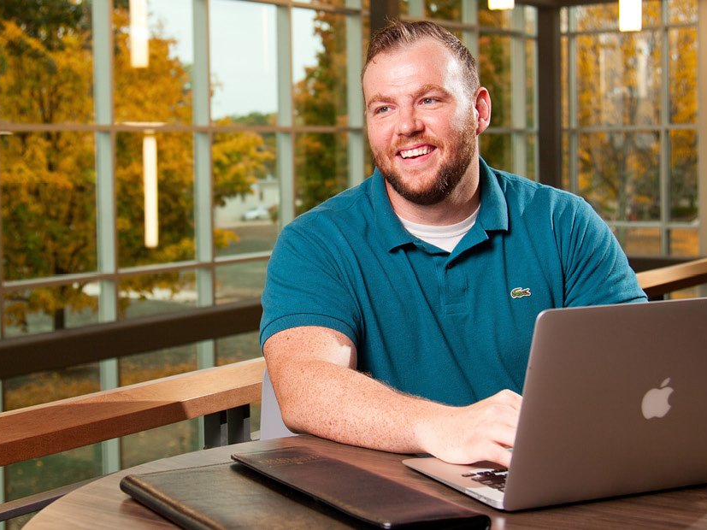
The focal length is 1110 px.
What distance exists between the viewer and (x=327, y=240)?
1795 millimetres

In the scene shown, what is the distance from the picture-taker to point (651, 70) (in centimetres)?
1378

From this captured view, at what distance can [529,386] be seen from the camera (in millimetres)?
1057

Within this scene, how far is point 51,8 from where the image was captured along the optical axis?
7.94 meters

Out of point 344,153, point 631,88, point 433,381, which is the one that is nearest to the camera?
point 433,381

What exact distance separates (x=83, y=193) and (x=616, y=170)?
7.89 metres

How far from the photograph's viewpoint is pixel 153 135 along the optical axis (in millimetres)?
8779

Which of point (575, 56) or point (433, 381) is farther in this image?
point (575, 56)

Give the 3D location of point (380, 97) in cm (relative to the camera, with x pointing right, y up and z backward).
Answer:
(5, 28, -186)

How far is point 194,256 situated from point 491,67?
5632 mm

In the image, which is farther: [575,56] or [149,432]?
[575,56]

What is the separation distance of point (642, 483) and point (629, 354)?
0.18 meters

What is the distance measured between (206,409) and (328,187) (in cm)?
889

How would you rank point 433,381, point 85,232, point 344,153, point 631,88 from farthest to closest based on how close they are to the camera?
point 631,88 > point 344,153 > point 85,232 > point 433,381

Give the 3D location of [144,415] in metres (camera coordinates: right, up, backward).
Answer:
(-0.31, -0.23, -1.66)

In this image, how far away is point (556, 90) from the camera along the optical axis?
14015 millimetres

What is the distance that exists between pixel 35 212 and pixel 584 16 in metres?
8.58

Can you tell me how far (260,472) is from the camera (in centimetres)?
120

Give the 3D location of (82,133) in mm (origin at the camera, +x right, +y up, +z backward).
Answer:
(-2027, 982, -8227)

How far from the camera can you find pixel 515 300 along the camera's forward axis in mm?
1791

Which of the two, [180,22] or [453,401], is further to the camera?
[180,22]

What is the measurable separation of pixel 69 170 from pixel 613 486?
7.44m

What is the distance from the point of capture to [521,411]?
3.52 ft
